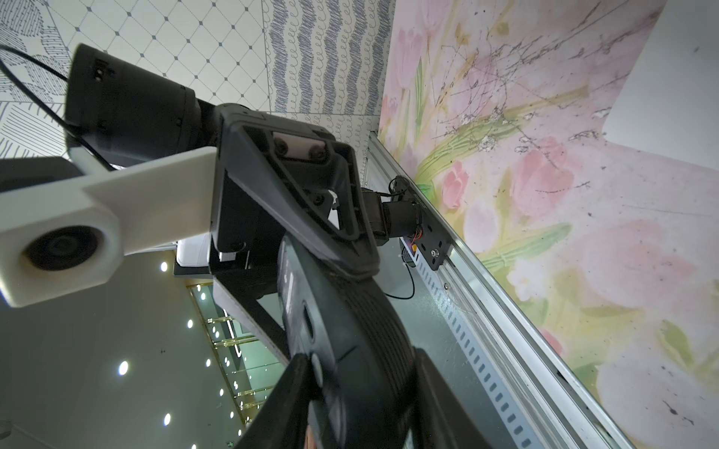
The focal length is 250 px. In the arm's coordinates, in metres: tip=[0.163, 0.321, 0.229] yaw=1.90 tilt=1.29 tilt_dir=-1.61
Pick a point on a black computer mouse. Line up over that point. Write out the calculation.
Black computer mouse: at (350, 330)
Where the gripper would land: (691, 294)
Gap right in the image ≈ 0.016 m, after correcting for the viewing angle (in raw pixels, the point is left of the landing spot)
Gap up in the image ≈ 0.021 m, after correcting for the viewing angle (in raw pixels, the point is below the landing spot)
Image right, in the arm's axes = (cos(yaw), sin(yaw)) = (cos(1.90), sin(1.90)) = (-0.323, 0.946)
Image up, in the arm's axes = (-sin(yaw), cos(yaw)) = (-0.946, -0.323)
Move = gap right × image right + gap up × image up = 0.016 × (-0.323, 0.946) + 0.021 × (-0.946, -0.323) = (-0.025, 0.008) m
Target = tip + move = (0.163, 0.321) + (-0.025, 0.008) = (0.138, 0.329) m
Distance to move = √((-0.025)² + 0.008²) = 0.026 m
Lined up to begin with (within 0.02 m)? 0.026 ≥ 0.02, so no
